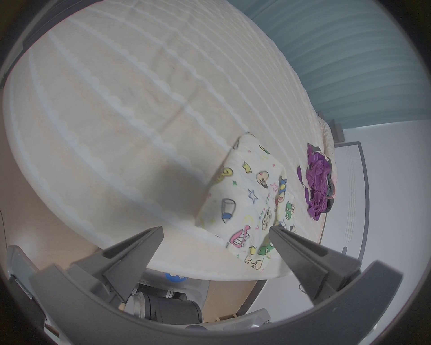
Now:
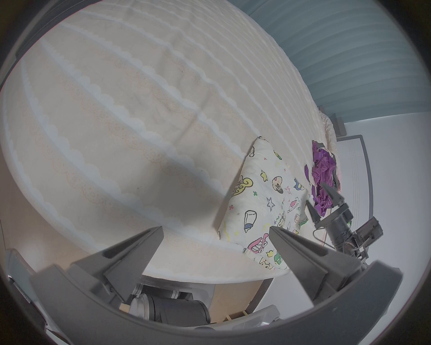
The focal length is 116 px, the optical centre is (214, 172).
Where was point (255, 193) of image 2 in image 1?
[235, 183]
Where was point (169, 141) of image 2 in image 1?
[154, 129]
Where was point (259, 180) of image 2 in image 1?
[240, 171]
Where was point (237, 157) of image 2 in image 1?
[222, 149]
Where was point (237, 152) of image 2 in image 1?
[222, 144]
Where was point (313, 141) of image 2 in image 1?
[308, 144]
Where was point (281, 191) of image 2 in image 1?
[266, 186]
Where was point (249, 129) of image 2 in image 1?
[236, 124]
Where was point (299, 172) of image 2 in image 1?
[291, 172]
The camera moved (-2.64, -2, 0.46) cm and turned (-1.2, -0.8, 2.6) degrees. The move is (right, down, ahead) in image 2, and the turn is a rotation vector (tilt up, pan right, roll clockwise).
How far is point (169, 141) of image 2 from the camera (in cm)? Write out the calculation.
In image 1: (154, 129)
Lens distortion: too large to triangulate
Estimated depth: about 14.4 cm
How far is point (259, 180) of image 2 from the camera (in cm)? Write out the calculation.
In image 1: (240, 171)
Lens distortion: small
With the camera's turn undone = (240, 171) rotated by (1.2, 0.8, -2.6) degrees = (242, 167)
Shift in x = 242 - 259 = -17 px
Pixels from centre = 242 - 214 = 28 px
Depth = (focal length * move right - pixels from centre * move ahead) / shift = (116 * (-2.64) - 28 * 0.46) / (-17) = (-306.24 - 12.88) / (-17) = -319.12 / (-17) = 18.8 cm
